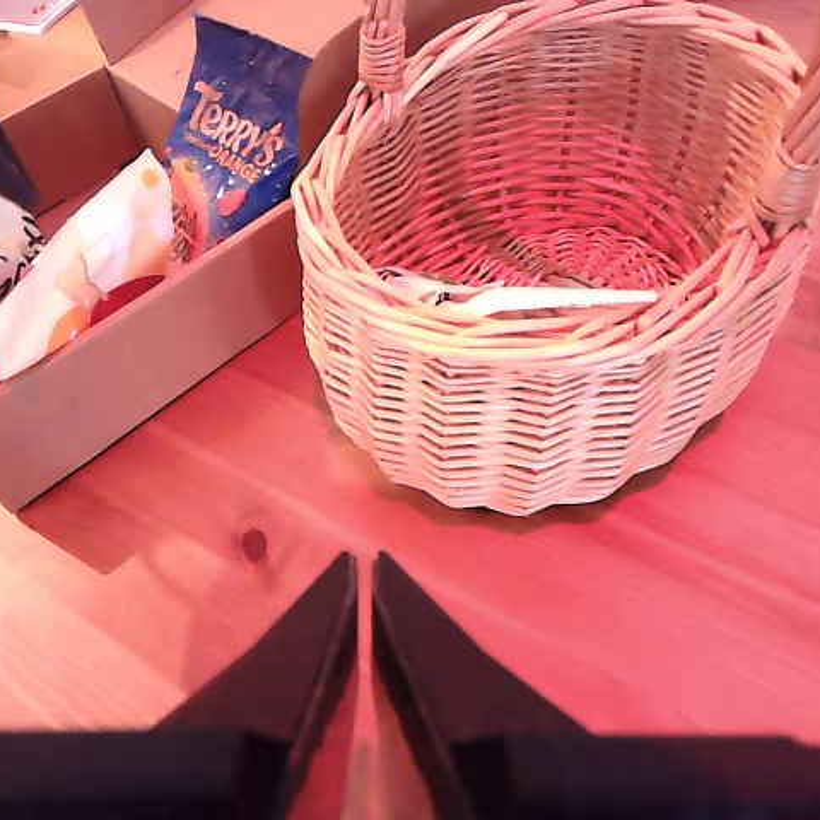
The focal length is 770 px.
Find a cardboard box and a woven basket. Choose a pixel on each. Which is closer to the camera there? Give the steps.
Cardboard box: pixel (23, 436), depth ≈ 34.1 cm
Woven basket: pixel (562, 144), depth ≈ 38.5 cm
Comparison: 34.1 < 38.5
Closer to the camera: cardboard box
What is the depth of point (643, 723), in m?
0.277
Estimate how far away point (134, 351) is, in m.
0.356
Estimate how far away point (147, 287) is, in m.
0.379
